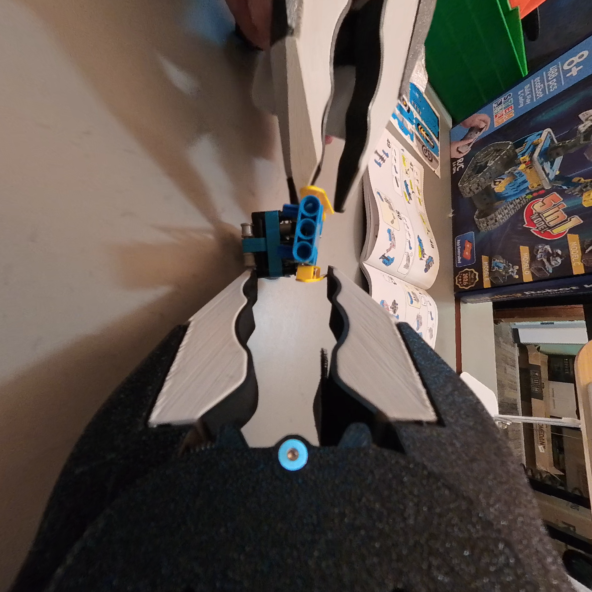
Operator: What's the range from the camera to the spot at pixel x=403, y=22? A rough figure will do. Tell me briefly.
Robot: The estimated depth of the spot at pixel x=403, y=22 from the camera is 12 centimetres.
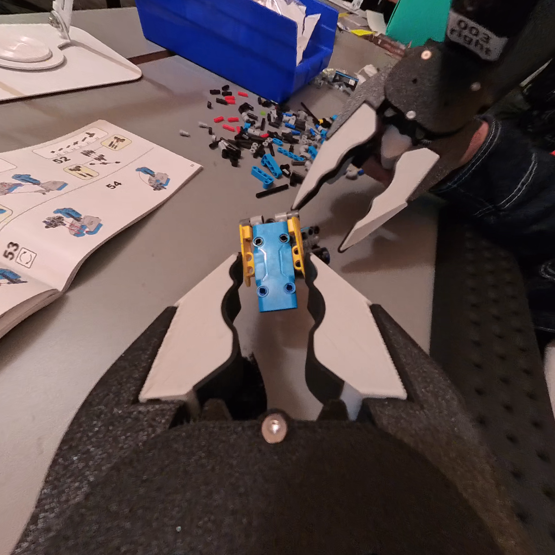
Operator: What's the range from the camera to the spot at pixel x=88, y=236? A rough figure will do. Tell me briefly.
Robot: The estimated depth of the spot at pixel x=88, y=236 from the camera is 17 centimetres.
